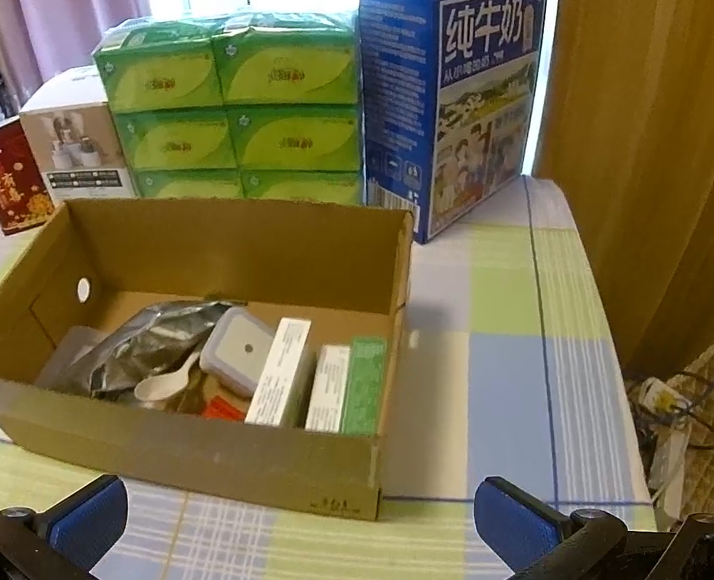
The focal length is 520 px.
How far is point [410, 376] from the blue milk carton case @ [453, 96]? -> 0.271 metres
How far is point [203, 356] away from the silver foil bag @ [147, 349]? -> 0.050 metres
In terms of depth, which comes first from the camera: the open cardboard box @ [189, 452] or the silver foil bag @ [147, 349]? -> the open cardboard box
